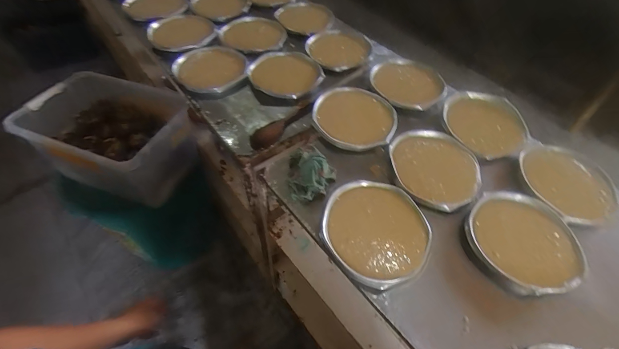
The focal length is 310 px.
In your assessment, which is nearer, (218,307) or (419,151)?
(419,151)

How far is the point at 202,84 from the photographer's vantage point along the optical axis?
89.7cm

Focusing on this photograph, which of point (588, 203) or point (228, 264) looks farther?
point (228, 264)

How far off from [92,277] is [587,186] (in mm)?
1893

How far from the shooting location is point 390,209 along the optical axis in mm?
579

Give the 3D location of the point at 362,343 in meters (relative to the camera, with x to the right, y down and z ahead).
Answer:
(0.122, 0.393, 0.709)

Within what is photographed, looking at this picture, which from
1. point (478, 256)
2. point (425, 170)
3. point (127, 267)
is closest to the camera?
point (478, 256)

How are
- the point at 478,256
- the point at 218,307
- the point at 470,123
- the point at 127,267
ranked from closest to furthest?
1. the point at 478,256
2. the point at 470,123
3. the point at 218,307
4. the point at 127,267

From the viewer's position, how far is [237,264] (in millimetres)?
1399

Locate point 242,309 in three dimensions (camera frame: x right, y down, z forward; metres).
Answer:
(-0.290, 0.581, 1.315)

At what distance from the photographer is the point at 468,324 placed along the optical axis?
507mm

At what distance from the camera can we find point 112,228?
1054 millimetres

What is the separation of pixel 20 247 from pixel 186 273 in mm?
917

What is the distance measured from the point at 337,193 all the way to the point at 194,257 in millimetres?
1000

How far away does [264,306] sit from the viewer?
1.31 m

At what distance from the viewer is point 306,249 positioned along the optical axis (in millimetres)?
815

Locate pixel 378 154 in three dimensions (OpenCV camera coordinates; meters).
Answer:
(0.156, -0.045, 0.694)

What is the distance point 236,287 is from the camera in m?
1.36

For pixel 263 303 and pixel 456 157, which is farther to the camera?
pixel 263 303

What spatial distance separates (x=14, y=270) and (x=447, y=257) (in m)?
1.96

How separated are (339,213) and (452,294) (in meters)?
0.24

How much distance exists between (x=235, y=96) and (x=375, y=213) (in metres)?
0.49

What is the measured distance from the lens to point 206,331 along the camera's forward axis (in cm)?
126.0
